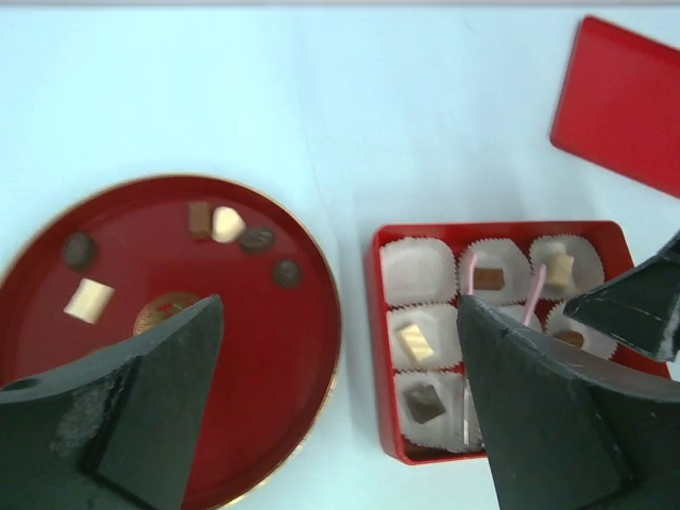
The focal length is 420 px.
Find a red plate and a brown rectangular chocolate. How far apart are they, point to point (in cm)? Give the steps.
Red plate: at (274, 371), depth ≈ 37.3 cm
Brown rectangular chocolate: at (490, 278), depth ≈ 41.6 cm
Offset across the image ≈ 22.4 cm
Depth offset = 41.6 − 37.3 = 4.3 cm
Straight-line distance = √(offset across the image² + depth offset²) = √(22.4² + 4.3²) = 22.8 cm
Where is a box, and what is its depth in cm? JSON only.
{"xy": [606, 234], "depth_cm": 41.3}
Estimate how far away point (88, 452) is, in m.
0.07
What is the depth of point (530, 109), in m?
0.52
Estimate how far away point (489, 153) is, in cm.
49.1
